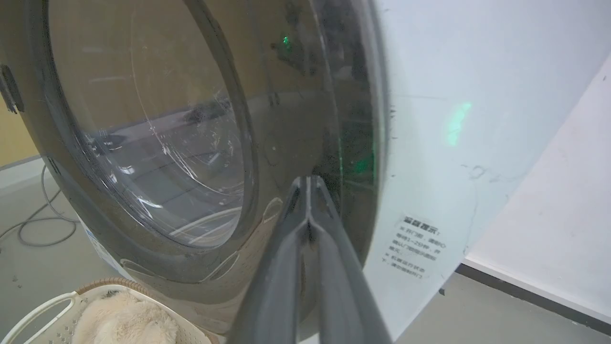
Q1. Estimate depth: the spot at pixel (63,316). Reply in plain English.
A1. Approximately 36.0 centimeters.

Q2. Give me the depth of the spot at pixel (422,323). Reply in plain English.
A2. About 59.7 centimeters.

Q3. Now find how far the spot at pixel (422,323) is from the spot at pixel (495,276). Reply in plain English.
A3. They're about 29.8 centimeters apart.

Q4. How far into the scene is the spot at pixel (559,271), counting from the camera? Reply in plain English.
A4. 61.3 centimeters or so.

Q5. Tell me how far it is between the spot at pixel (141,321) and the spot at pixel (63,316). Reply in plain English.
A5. Just about 14.1 centimeters.

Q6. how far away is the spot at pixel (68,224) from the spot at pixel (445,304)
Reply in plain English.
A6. 111.6 centimeters or so.

